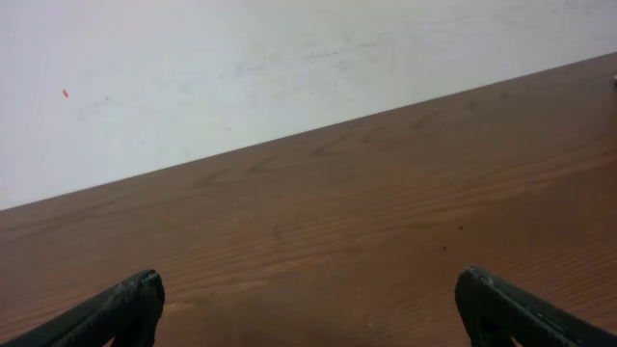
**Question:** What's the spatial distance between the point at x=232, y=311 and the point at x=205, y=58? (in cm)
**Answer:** About 40.5 cm, straight-line.

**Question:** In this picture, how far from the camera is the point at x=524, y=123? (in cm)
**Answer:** 53.1 cm, roughly.

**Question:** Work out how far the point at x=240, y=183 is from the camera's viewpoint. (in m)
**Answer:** The camera is 0.494 m from the point at x=240, y=183.

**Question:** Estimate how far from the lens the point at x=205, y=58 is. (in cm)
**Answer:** Somewhere near 51.8 cm.

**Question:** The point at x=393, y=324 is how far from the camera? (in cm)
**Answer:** Its depth is about 26.0 cm.

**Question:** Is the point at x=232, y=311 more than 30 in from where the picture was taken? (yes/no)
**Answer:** No.

